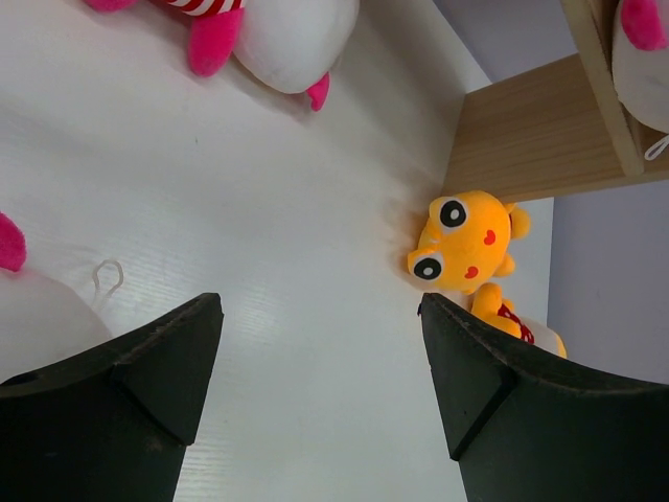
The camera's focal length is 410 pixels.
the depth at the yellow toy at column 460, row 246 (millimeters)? 418
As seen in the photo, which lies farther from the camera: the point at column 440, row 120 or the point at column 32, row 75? point at column 440, row 120
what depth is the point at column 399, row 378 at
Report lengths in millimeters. 437
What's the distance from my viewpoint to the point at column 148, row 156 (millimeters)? 267
